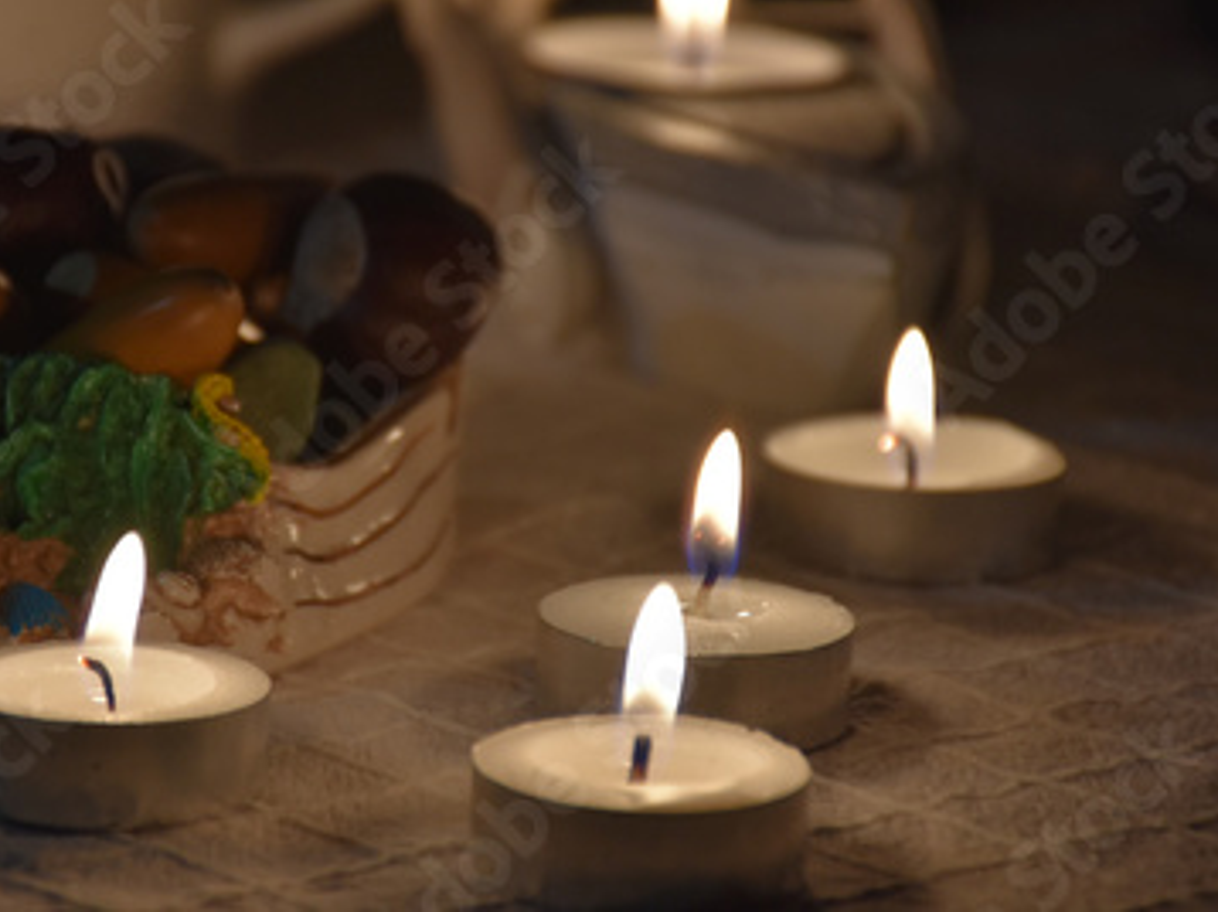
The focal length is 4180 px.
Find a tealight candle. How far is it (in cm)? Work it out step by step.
Location: (644, 794)
Edges: (474, 794), (804, 798)
Size in pixels = sqrt((804 - 474)^2 + (798 - 794)^2) = 330 px
Physical size ≈ 3.8 cm
Depth = focal length * physical size / size in pixels = 4180 * 3.8 / 330 = 48.1 cm
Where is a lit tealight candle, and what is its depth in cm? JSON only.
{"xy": [107, 719], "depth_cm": 49.6}
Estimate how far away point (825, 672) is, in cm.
52.9
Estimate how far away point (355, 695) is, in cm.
54.6
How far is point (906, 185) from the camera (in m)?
0.670
